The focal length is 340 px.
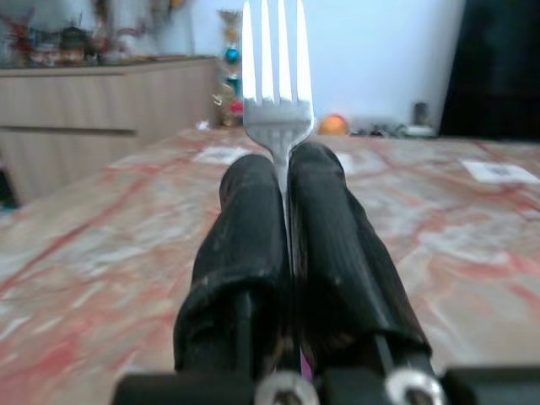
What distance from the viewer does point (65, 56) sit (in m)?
1.092

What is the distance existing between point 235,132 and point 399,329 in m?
0.842

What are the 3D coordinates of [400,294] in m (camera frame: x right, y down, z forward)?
(0.029, 0.021, 0.075)

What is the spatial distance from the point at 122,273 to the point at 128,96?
2.303 ft

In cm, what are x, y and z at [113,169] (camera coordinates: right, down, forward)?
(-29.9, -5.7, 64.9)

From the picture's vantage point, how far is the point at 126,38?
3.778 feet

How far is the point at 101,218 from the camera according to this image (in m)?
0.460

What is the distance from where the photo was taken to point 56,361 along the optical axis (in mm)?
252

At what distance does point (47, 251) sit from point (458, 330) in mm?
426

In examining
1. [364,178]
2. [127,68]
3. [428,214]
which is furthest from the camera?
[127,68]

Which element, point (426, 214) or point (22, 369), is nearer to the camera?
point (22, 369)

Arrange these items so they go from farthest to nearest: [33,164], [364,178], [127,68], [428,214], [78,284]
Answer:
[33,164] > [127,68] > [364,178] > [428,214] > [78,284]

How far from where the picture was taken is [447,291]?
0.314 metres

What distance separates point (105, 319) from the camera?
29.0 cm

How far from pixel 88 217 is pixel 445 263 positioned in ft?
1.476

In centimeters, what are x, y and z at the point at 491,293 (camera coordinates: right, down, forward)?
(20.5, 8.7, 31.1)

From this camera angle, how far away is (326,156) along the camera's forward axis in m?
0.099

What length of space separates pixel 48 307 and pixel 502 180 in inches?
25.60

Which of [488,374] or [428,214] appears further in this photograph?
[428,214]

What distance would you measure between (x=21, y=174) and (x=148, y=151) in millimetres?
704

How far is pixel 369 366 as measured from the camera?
0.213ft

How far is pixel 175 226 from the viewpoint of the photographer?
43.6 centimetres

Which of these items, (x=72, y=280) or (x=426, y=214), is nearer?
(x=72, y=280)
